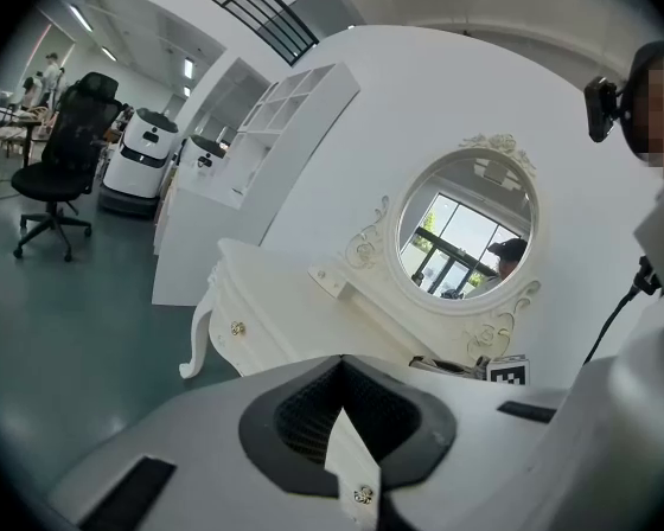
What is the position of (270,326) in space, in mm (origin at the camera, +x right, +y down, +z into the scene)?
(-116, 115, 323)

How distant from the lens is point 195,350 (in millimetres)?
611

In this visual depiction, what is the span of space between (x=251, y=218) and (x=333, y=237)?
0.588 meters

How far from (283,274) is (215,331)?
265mm

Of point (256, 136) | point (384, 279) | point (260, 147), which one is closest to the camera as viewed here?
point (384, 279)

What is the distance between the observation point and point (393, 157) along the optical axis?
721mm

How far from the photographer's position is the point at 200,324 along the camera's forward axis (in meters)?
0.572

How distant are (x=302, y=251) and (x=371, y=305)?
48.8 centimetres

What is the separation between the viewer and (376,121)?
2.664 feet

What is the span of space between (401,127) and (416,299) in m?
0.823

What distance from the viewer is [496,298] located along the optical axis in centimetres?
40.2

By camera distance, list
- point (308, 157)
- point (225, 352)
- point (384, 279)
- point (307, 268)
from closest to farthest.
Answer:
point (225, 352) < point (384, 279) < point (307, 268) < point (308, 157)

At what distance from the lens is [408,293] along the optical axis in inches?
22.44

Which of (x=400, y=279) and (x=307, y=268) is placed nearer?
(x=400, y=279)

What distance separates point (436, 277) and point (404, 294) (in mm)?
124

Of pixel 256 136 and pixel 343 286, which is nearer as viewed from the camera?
pixel 343 286

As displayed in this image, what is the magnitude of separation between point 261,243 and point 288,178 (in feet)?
1.567

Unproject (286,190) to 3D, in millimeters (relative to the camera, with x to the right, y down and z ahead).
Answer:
(-303, -492, 1107)

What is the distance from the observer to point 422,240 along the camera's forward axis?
0.596m

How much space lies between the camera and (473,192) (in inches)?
19.95

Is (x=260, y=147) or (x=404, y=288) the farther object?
(x=260, y=147)

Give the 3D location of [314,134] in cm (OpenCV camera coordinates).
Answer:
(-12.0, -83.4, 98.7)

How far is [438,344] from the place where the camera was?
0.473 metres
